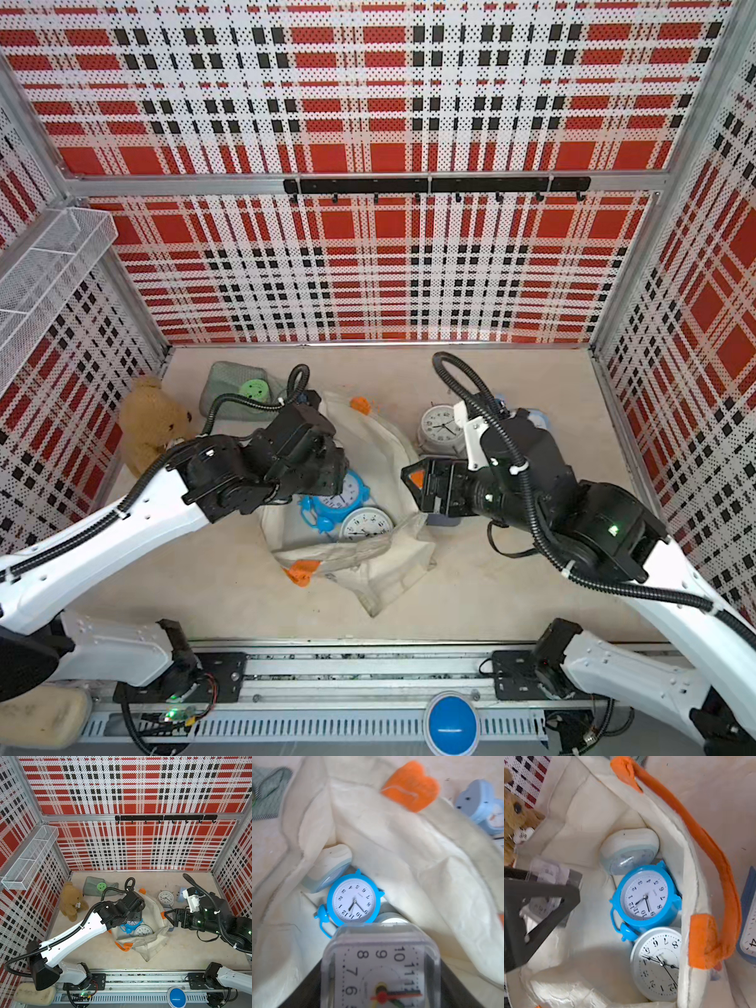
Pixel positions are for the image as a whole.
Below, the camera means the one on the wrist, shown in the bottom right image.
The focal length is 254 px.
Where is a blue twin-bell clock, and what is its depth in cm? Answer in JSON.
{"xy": [646, 899], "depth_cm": 43.3}
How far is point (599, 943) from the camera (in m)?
0.50
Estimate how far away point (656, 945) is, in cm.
39.1
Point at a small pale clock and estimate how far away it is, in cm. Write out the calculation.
Location: (630, 851)
Opposite edges: (620, 830), (637, 867)
Size in pixels = √((637 - 620)² + (867 - 830)²) = 41 px
Physical size ≈ 6.8 cm
Distance = focal length × physical size / size in pixels = 254 × 6.8 / 41 = 42.1 cm
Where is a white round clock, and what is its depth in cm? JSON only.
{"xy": [658, 962], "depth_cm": 37.9}
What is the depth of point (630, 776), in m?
0.23
